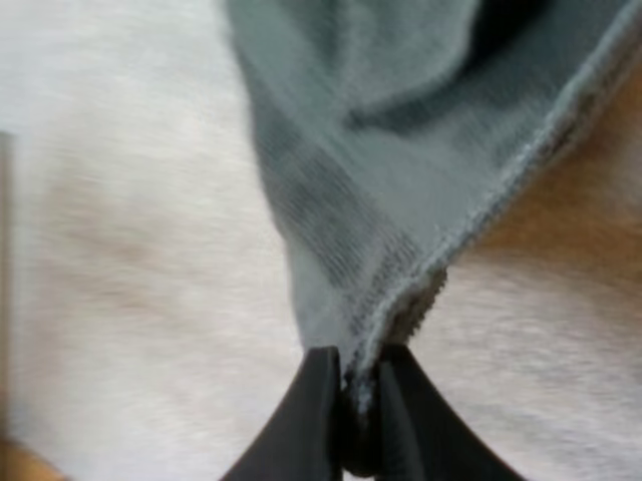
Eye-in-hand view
Which is closer to the camera if you compare point (546,59) and point (43,303)? point (546,59)
What's the 3D distance point (389,48) to point (194,387)? I need it in inches. 9.1
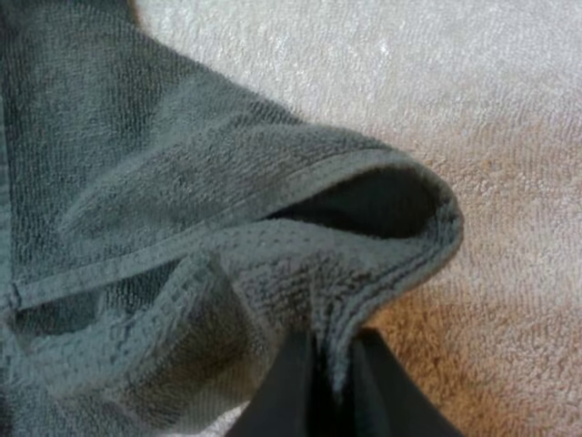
Which is closer to the camera if you compare point (181,381) and point (72,91)? point (181,381)
What's the 3D distance point (493,162) to point (72,91)? I need it in inches. 6.6
